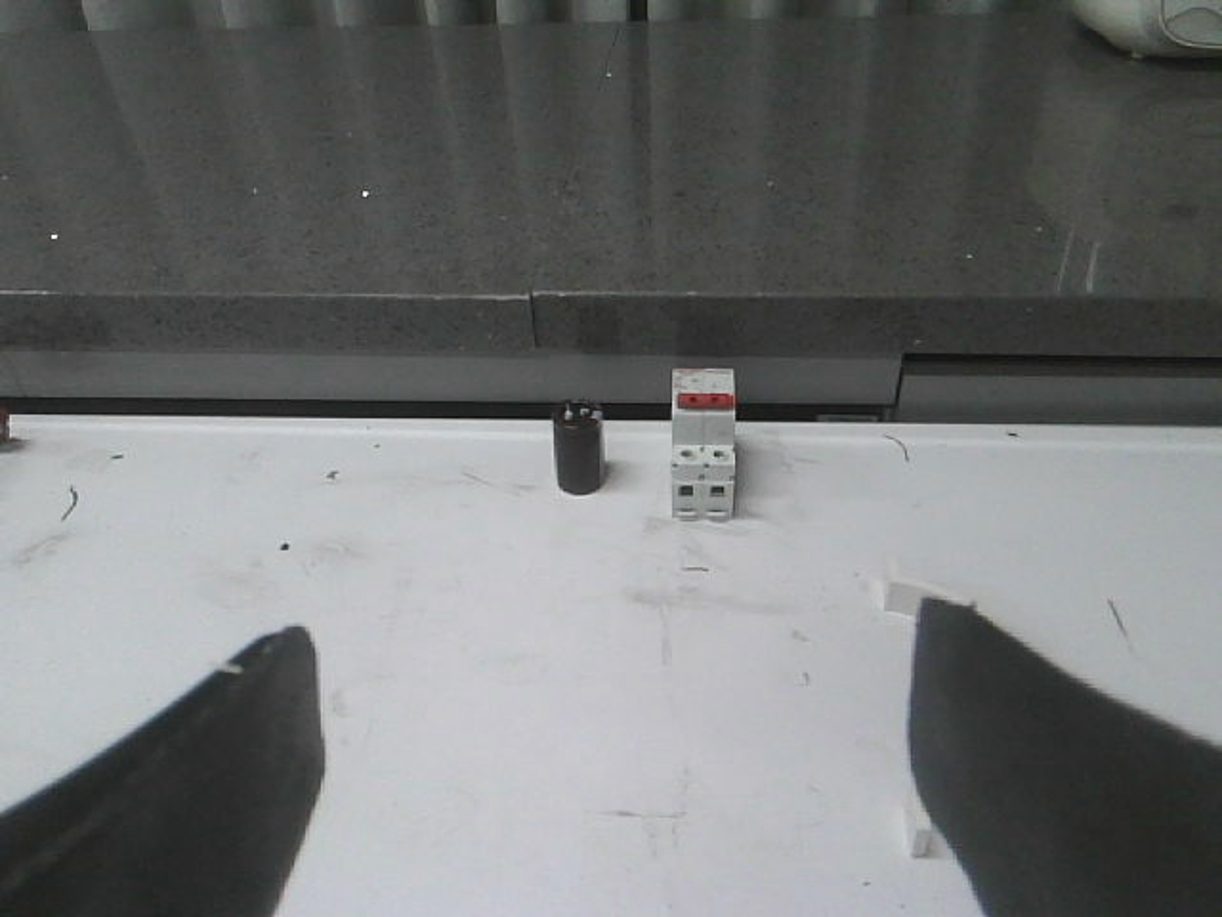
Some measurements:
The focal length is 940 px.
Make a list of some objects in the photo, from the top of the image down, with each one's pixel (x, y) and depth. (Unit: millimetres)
white circuit breaker: [703, 400]; 522 mm
small red object: [688, 400]; 524 mm
black cylinder: [579, 453]; 550 mm
white plastic block: [900, 597]; 483 mm

